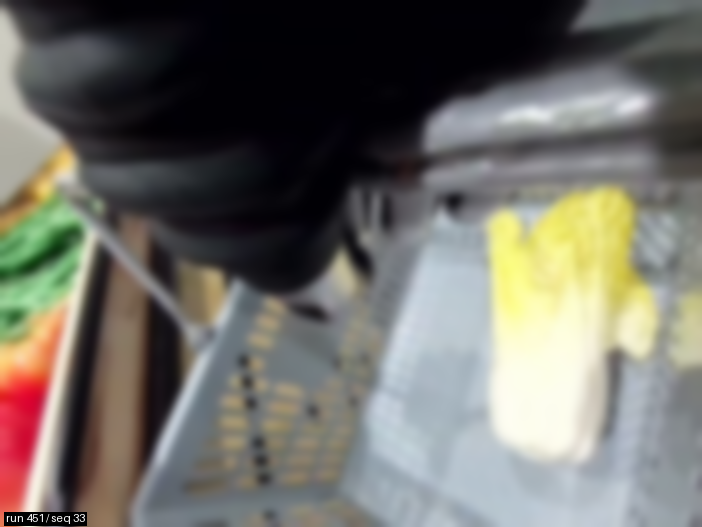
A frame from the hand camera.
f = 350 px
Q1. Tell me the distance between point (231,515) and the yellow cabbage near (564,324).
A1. 259 mm

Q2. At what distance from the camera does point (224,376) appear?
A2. 244 mm

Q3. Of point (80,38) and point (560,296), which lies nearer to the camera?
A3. point (80,38)

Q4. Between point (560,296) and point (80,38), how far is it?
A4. 268 mm

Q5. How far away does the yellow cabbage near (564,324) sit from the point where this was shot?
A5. 237 mm

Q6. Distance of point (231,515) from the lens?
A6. 234 mm

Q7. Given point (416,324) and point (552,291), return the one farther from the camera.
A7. point (416,324)

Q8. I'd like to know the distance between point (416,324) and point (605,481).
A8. 188 mm

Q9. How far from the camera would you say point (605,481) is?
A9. 241 mm

